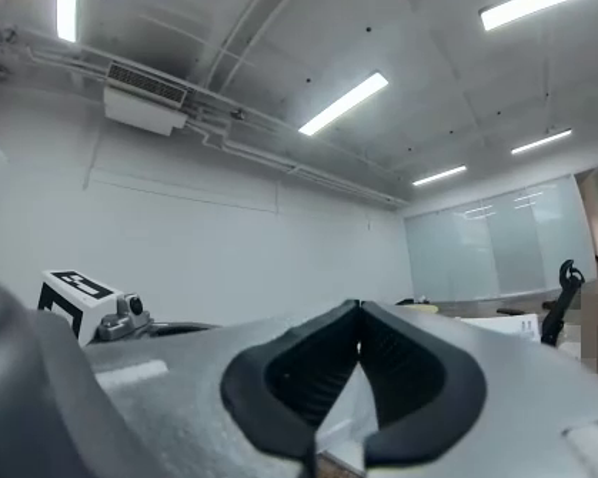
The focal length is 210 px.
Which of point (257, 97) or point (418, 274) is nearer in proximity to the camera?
point (257, 97)

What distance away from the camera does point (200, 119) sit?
7.756ft

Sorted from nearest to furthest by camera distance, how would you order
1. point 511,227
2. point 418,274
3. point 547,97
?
1. point 547,97
2. point 511,227
3. point 418,274

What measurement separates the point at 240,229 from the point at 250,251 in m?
0.347

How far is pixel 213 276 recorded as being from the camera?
2838mm

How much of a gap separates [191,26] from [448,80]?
326.9cm

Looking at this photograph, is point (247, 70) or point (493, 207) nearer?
point (247, 70)

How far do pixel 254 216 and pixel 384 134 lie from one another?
2.790 meters

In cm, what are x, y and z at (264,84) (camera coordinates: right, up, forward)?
(-57.1, 202.5, 250.1)

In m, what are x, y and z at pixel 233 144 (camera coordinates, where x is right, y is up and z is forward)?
(-0.867, 1.138, 2.576)

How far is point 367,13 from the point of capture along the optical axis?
1.349 m

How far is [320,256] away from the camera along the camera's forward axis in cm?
377.2

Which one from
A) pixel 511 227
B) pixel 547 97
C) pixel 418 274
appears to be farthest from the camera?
pixel 418 274

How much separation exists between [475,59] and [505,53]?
45.3 cm

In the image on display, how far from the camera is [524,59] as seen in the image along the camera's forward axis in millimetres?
1171

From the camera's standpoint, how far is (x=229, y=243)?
9.867 ft

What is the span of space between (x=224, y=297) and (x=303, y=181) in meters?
2.255

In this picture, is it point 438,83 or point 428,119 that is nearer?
point 438,83

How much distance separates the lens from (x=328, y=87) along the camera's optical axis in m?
2.489

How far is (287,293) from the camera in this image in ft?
10.986

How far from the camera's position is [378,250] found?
4.623 meters

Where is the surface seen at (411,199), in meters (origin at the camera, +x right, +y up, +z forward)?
(2.978, 1.013, 5.102)

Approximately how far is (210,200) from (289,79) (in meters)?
1.926
